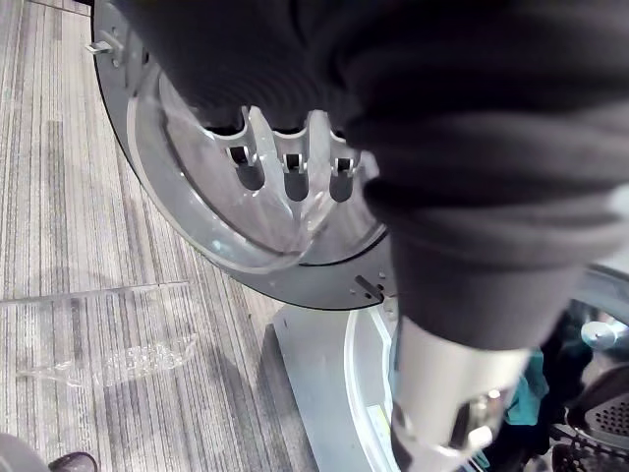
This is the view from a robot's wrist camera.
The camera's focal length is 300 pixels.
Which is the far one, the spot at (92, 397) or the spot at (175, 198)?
spot at (92, 397)
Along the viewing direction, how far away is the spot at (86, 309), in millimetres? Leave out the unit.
523
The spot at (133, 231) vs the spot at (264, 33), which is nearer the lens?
spot at (264, 33)
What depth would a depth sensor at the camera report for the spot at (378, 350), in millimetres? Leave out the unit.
434
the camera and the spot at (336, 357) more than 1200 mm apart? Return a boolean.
false
